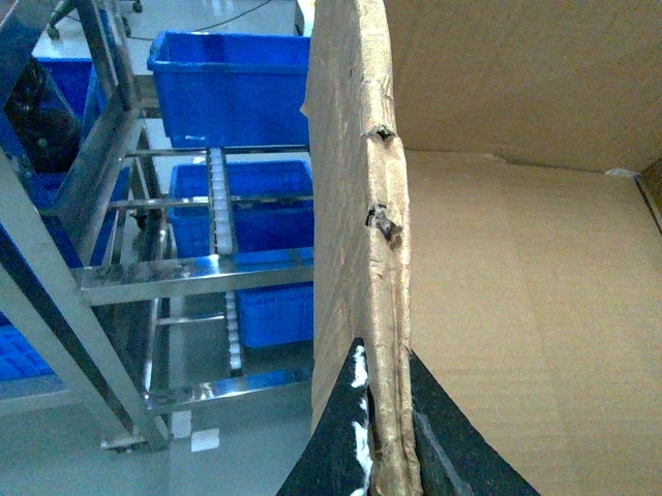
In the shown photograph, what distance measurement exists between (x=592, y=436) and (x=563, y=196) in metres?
0.189

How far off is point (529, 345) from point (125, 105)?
3.589 feet

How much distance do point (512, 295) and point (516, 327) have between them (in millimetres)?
24

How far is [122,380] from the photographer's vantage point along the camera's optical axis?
75.3 cm

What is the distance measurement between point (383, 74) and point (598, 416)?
0.269m

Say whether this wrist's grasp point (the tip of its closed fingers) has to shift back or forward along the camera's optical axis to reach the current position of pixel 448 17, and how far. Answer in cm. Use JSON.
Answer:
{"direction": "forward", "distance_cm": 13.9}

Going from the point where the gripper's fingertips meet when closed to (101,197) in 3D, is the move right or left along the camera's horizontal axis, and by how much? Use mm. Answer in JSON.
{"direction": "left", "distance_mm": 448}

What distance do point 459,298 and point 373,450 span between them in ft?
0.752

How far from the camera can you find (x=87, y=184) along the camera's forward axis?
0.742 m

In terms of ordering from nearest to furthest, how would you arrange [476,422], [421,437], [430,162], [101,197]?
[421,437] < [476,422] < [430,162] < [101,197]

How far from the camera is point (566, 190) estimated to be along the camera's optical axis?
1.167 feet

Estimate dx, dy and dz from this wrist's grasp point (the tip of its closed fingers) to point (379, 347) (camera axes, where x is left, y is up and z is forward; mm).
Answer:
(2, 6, -22)

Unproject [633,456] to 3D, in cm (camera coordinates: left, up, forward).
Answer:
(-18.2, -12.6, 26.5)

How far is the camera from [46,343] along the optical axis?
624 millimetres

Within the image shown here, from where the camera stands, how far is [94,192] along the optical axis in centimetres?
76.4

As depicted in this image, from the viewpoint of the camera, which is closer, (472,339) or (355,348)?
(355,348)

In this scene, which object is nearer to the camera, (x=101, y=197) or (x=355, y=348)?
(x=355, y=348)

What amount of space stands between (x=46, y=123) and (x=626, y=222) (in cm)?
104.8

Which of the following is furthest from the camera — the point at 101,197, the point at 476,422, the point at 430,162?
the point at 101,197

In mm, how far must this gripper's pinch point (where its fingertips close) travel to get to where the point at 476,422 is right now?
188

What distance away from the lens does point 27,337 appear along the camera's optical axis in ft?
1.977

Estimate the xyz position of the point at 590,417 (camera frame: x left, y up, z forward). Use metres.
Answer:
(-0.157, -0.104, 0.268)

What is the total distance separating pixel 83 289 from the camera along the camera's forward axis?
55.1 centimetres

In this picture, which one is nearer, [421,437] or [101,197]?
[421,437]

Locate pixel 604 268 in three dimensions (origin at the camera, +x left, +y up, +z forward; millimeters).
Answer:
(-203, -9, 326)

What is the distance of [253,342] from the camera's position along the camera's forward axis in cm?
98.3

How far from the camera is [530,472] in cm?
24.7
